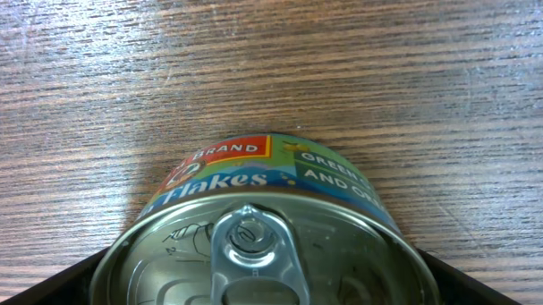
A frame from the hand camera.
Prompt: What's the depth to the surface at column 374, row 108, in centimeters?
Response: Estimated at 7.6 cm.

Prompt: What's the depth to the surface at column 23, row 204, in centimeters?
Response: Estimated at 9.1 cm.

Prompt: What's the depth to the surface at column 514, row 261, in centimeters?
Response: Estimated at 9.5 cm.

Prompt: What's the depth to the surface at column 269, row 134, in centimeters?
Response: Estimated at 7.8 cm.

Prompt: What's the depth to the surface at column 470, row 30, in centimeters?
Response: Estimated at 6.9 cm.

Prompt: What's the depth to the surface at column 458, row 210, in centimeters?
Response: Estimated at 8.8 cm.

